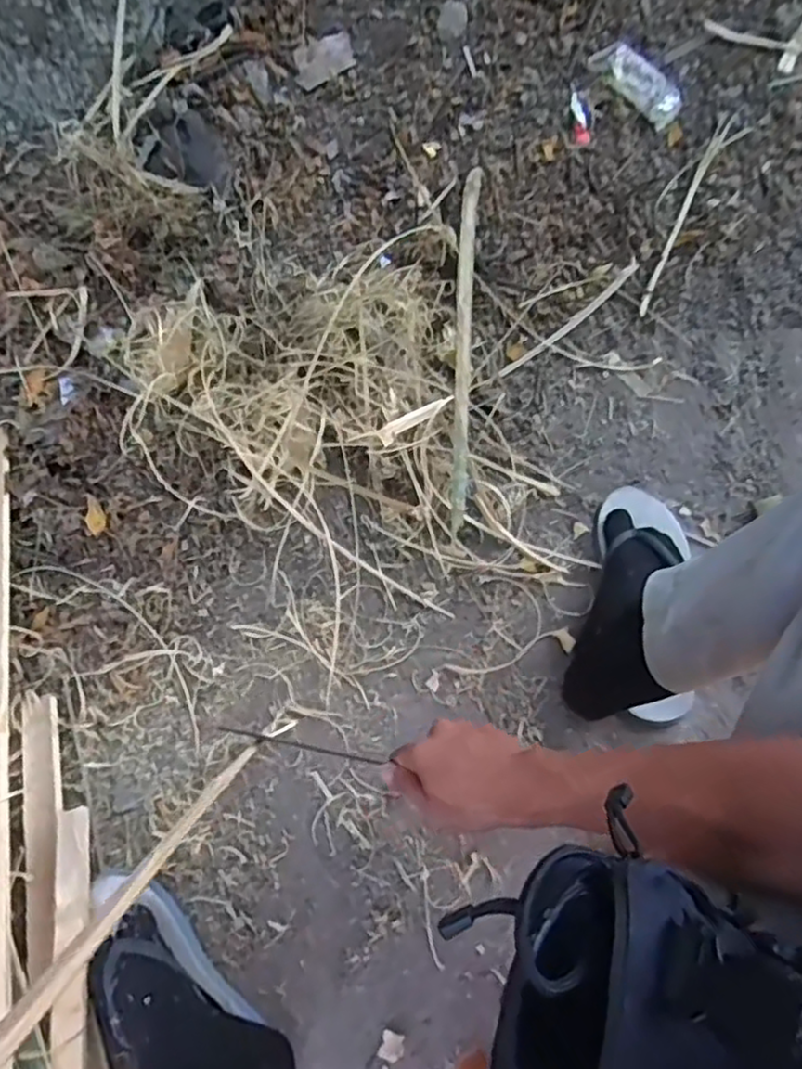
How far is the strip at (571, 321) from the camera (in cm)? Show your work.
Edges: (503, 378), (639, 264)
Actual size ≈ 22.1 cm
Size in the image = √((639 − 503)² + (378 − 264)²) = 177 px
Focal length ≈ 680 px
Distance = focal length × actual size / size in the image = 680 × 22.1 / 177 = 84.9 cm
